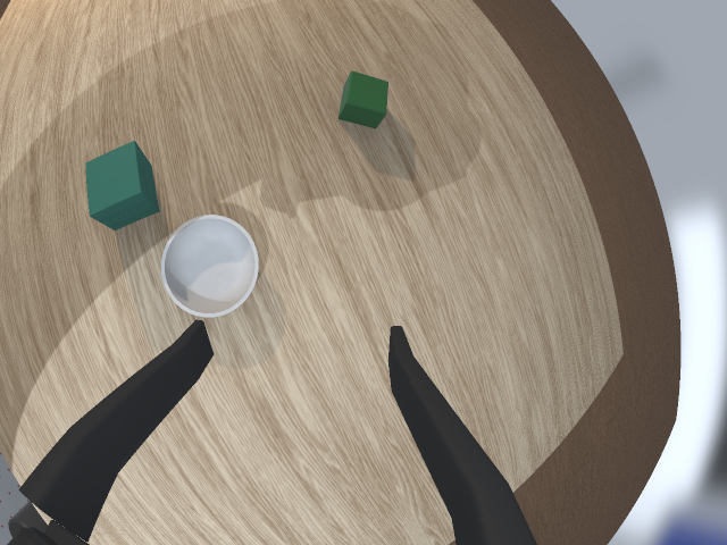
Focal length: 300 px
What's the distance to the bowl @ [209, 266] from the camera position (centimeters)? around 22.1 cm
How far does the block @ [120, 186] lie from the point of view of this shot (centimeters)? around 16.2 cm
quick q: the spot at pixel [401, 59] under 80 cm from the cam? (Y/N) Y
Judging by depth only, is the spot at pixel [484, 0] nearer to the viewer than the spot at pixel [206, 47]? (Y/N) N
